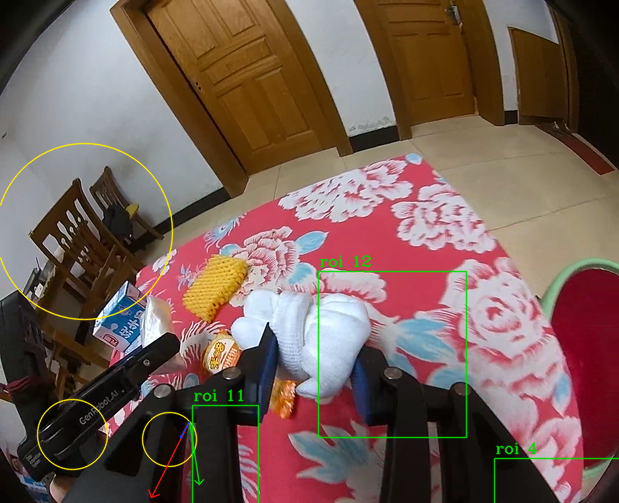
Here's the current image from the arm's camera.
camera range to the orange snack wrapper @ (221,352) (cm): 19
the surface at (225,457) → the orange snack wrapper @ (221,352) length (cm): 16
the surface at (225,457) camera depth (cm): 4
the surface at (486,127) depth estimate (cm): 119
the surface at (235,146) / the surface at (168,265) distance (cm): 168
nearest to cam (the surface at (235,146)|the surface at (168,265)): surface at (168,265)
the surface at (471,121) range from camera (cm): 130
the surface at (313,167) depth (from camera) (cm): 157
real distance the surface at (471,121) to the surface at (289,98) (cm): 144
